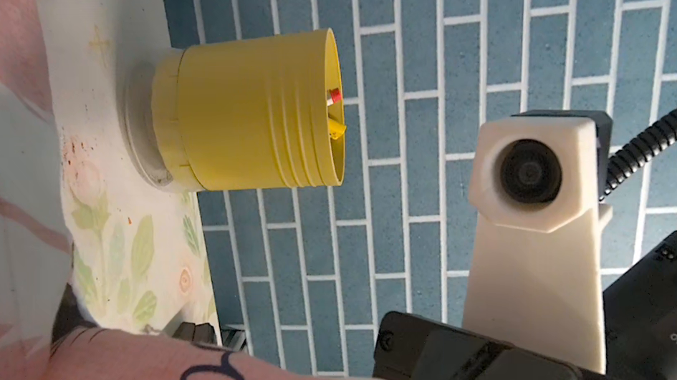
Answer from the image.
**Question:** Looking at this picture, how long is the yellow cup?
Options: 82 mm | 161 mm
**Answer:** 161 mm

